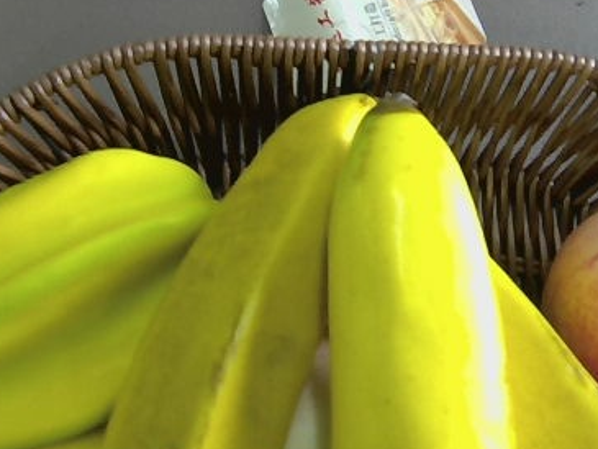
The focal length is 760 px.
Between the surface at <389, 167> and the surface at <413, 448>, the distance is 62 mm.
Measured point to point, the surface at <99, 222> and the surface at <279, 195> are 52 mm apart.
Measured point to point, the surface at <331, 140> and the surface at <172, 74> are 62 mm apart.
Measured from the camera, the surface at <279, 195> sits behind the surface at <413, 448> by 36 mm.
In the comparison between the surface at <99, 222> and the surface at <389, 167>, the closer to the camera is the surface at <389, 167>.
The camera is separated from the surface at <331, 140> by 202 mm.
The image puts the surface at <110, 315> at a depth of 203 mm.
